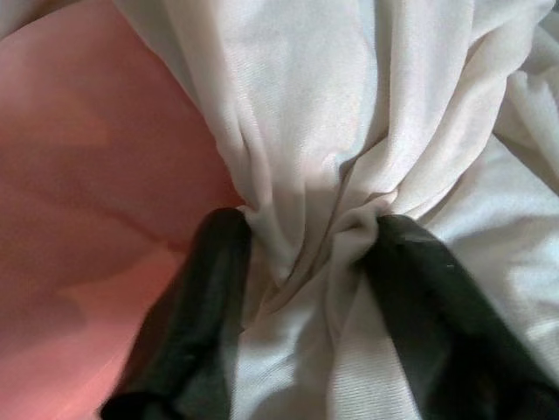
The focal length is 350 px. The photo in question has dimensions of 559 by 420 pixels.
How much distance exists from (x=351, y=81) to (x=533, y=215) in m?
0.067

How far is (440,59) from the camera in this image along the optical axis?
0.096 metres

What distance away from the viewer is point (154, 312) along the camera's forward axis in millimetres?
64

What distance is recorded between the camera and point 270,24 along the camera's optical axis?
0.081m

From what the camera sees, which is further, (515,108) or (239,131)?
(515,108)

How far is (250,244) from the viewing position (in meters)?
0.089

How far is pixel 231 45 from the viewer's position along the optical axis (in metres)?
0.080

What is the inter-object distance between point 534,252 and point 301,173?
2.66 inches

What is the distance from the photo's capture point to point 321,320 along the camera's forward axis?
9.5 centimetres

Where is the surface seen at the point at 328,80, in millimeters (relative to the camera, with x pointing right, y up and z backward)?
(13, 32, -91)

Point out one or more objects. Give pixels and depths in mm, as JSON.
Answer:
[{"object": "white garment", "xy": [348, 131], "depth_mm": 96}]

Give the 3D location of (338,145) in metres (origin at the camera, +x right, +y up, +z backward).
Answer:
(0.016, 0.016, -0.096)

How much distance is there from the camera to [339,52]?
90 mm

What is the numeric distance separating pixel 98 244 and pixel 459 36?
0.118 m

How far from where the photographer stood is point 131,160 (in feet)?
0.353
